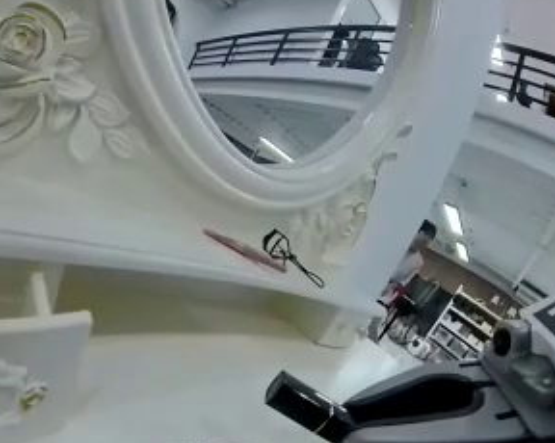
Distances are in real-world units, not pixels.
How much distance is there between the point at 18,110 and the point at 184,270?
0.18m

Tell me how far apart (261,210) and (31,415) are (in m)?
0.33

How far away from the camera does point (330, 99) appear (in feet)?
12.80

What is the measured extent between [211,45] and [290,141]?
296.9 centimetres

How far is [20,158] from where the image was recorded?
18.0 cm

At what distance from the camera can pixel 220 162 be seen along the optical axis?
30.6cm

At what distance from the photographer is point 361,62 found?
3.91 meters

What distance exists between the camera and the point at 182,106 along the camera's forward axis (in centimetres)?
25.6

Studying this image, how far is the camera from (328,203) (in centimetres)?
49.0

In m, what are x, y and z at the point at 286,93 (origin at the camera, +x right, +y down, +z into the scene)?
(0.165, -1.852, 4.334)

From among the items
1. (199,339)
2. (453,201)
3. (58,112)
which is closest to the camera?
(58,112)

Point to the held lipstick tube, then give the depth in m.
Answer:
(303, 401), 0.148 m

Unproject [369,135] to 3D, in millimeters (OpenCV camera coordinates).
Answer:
(156, -148, 518)

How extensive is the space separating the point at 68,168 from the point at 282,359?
30.2cm

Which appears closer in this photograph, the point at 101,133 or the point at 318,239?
the point at 101,133

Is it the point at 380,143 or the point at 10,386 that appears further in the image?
the point at 380,143

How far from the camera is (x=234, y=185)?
332mm

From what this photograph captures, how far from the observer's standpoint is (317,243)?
511mm
